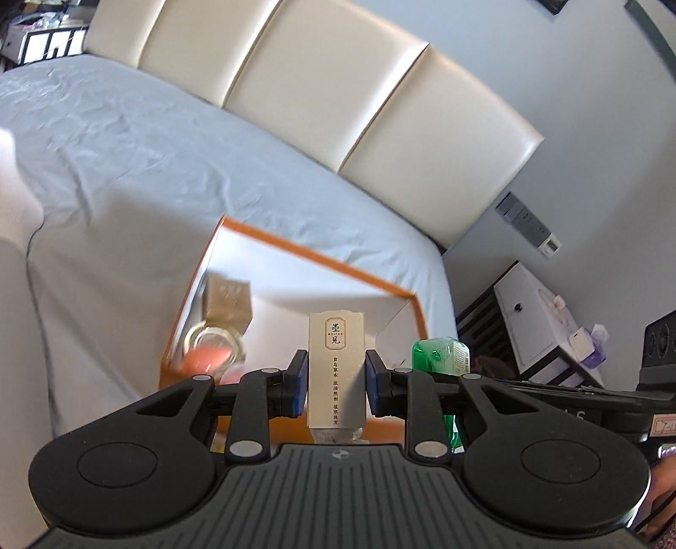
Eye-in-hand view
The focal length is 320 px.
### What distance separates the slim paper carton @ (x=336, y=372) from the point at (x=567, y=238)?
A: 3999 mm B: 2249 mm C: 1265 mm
C

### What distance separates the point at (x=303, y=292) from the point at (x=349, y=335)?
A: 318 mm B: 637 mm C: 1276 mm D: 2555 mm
A

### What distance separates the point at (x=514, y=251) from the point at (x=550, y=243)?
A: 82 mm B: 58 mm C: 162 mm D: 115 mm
C

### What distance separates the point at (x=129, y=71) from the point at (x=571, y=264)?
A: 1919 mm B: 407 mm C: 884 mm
A

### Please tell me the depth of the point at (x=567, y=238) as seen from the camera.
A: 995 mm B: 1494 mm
A

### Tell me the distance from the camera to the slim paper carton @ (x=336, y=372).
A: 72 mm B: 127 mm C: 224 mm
B

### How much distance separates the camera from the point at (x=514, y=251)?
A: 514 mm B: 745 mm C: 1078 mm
C

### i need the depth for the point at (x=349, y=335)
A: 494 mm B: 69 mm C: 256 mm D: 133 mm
D

